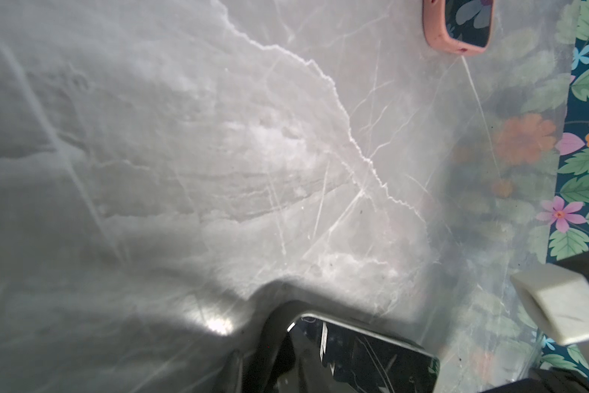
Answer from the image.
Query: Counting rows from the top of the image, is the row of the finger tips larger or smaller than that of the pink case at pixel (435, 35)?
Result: Larger.
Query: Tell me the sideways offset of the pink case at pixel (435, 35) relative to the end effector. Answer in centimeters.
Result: 9.3 centimeters to the right.
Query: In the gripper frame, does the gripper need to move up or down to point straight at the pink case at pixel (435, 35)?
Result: Up.
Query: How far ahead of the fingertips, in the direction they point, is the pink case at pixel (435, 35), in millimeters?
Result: Around 108 millimeters.
